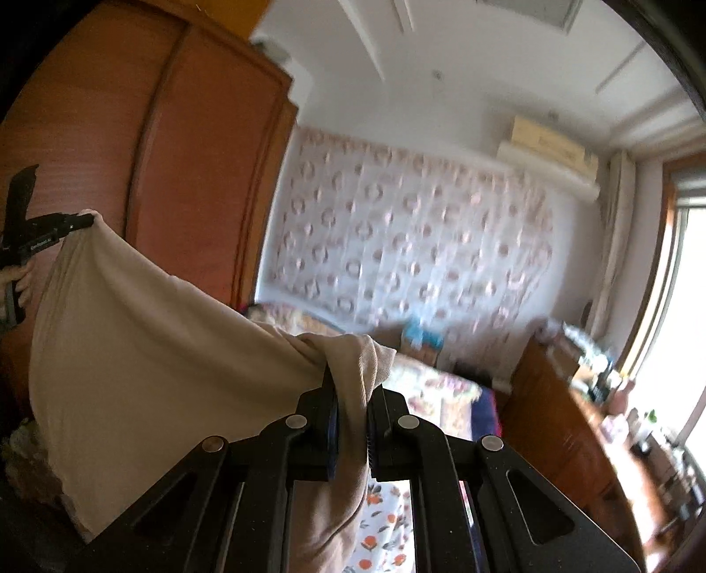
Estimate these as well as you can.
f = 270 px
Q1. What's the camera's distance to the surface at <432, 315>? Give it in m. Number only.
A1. 2.163

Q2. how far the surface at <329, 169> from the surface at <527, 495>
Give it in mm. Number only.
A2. 2373

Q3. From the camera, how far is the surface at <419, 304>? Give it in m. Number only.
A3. 2.175

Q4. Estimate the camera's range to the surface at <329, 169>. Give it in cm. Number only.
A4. 209.8

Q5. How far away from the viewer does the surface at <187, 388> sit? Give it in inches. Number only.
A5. 4.7

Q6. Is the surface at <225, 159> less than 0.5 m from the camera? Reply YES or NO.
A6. NO

